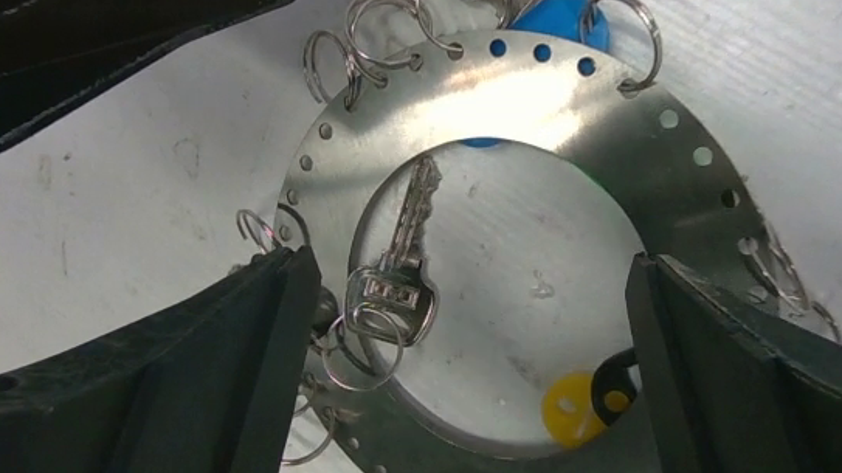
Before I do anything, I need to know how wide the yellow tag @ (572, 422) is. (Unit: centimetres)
~1.4 centimetres.
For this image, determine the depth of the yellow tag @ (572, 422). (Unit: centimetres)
~18.0 centimetres.
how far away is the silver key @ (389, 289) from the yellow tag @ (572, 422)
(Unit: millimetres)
~62 millimetres.
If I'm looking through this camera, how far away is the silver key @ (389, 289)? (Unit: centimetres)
~19.2 centimetres.
